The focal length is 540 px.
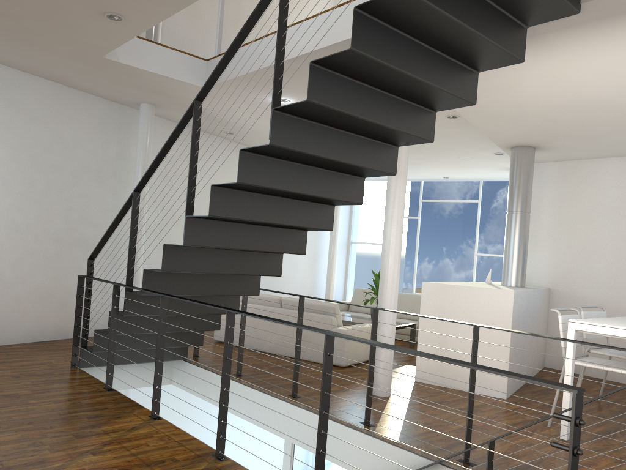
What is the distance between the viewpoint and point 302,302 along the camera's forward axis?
150 inches

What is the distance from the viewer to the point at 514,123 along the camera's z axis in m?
4.43

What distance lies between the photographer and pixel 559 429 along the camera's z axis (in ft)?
11.4

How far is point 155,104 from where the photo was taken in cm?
552

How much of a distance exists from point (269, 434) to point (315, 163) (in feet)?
20.1

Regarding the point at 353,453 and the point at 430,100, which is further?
the point at 353,453

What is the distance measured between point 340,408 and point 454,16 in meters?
2.47

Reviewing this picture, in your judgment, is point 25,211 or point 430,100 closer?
point 430,100

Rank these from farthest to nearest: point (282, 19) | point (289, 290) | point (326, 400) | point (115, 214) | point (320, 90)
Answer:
1. point (289, 290)
2. point (115, 214)
3. point (282, 19)
4. point (320, 90)
5. point (326, 400)

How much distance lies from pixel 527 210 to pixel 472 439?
2.77 meters

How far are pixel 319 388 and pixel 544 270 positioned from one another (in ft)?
10.2

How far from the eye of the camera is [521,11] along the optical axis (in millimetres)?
2429

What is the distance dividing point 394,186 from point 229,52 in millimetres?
1657

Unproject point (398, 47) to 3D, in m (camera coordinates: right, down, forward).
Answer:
(0.37, -0.87, 2.34)

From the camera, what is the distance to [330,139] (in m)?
2.77

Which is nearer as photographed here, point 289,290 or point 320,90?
point 320,90

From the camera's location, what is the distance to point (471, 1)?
89.3 inches

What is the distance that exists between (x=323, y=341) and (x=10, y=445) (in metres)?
2.90

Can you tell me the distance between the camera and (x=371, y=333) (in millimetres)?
3273

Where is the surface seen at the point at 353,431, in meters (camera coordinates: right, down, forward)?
(0.24, 1.09, 3.24)

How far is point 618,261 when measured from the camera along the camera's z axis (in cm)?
530

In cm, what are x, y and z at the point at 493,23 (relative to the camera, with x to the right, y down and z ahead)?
(79, -99, 238)

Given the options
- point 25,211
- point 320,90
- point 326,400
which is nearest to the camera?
point 326,400
